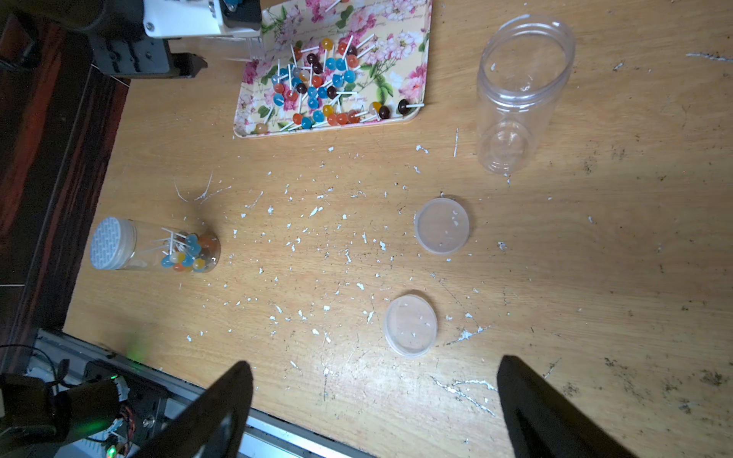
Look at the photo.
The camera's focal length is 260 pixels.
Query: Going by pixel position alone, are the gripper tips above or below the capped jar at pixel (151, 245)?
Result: below
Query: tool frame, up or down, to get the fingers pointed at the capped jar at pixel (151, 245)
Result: down
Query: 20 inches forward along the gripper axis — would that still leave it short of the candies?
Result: no
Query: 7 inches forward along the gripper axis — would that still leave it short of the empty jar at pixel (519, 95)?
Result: no
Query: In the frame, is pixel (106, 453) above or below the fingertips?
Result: below
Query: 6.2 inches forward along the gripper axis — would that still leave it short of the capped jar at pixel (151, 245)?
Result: yes
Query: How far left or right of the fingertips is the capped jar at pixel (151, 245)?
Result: left by 10.6 inches
